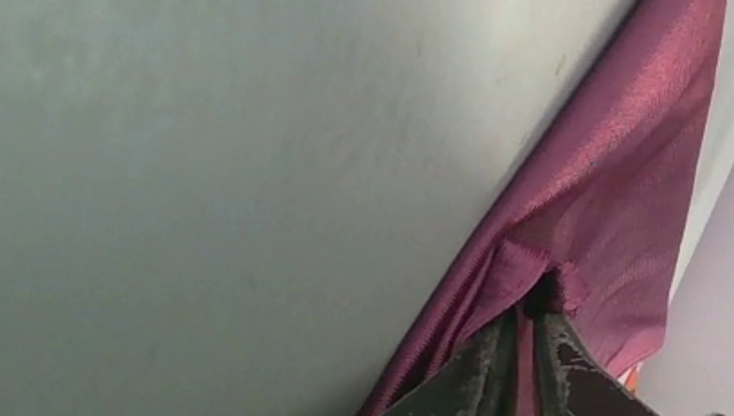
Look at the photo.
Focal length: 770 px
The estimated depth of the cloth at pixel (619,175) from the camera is 0.166 meters.
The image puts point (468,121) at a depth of 0.104 meters.
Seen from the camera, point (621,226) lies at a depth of 0.190 meters.
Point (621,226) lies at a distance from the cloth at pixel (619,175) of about 0.028 meters.
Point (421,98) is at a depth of 0.089 meters.
